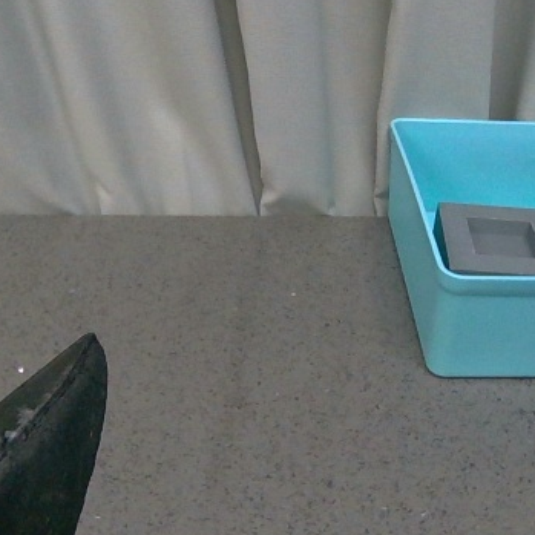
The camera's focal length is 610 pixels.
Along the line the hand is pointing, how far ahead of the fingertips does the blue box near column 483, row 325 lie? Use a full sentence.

Measured along the approach axis, the fingertips are short of the blue box near column 483, row 325 by 0.248 metres.

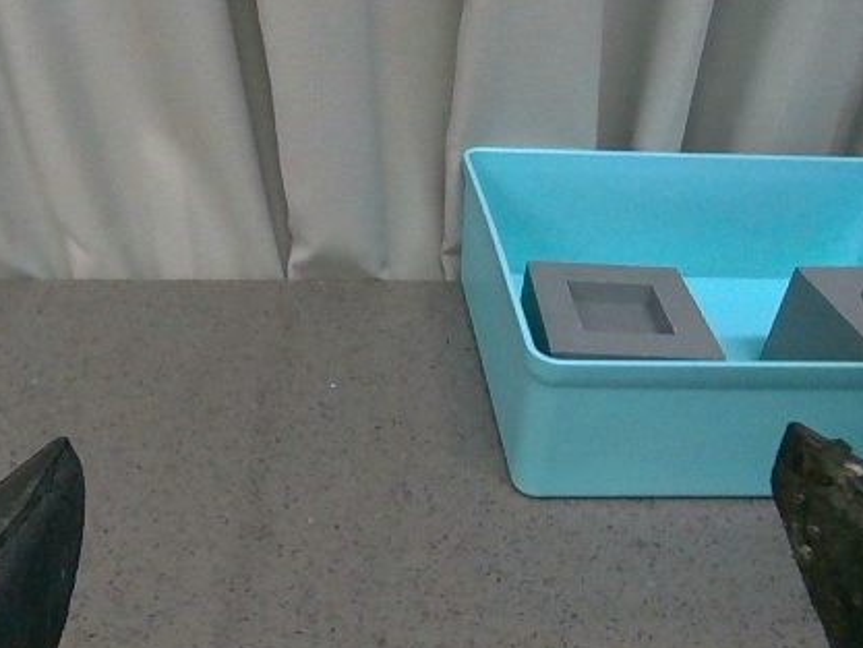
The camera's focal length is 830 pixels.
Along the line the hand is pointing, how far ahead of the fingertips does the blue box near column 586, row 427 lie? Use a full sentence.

Measured along the approach axis, the fingertips are short of the blue box near column 586, row 427 by 0.248 metres.

